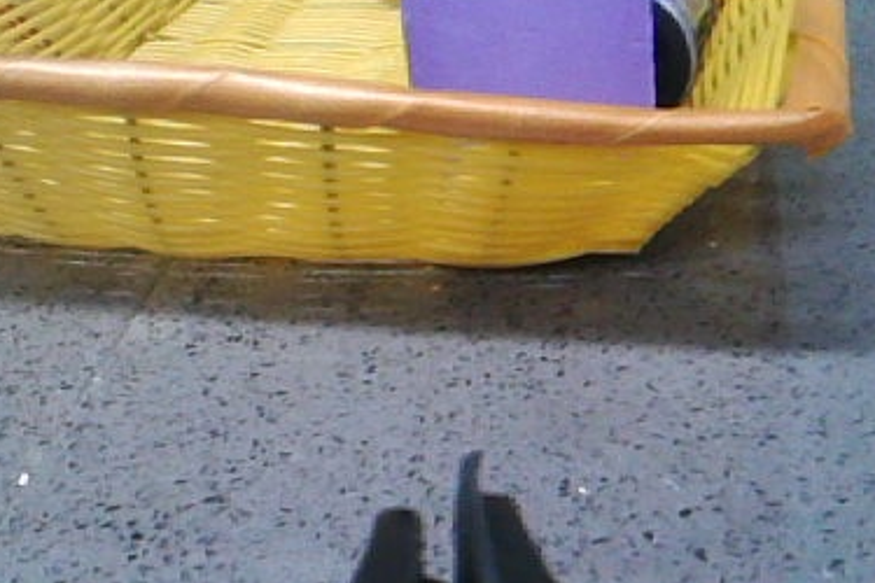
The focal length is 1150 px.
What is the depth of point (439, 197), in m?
0.263
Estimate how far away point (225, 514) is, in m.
0.230
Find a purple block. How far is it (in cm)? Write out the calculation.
Location: (544, 19)
Endpoints: (405, 28), (650, 18)
Apparent size = sqrt((650 - 405)**2 + (28 - 18)**2) = 245 px
Actual size ~ 5.8 cm
Depth = focal length * actual size / apparent size = 1150 * 5.8 / 245 = 27.2 cm
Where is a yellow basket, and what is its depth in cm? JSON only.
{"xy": [171, 113], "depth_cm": 25.2}
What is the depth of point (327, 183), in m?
0.264
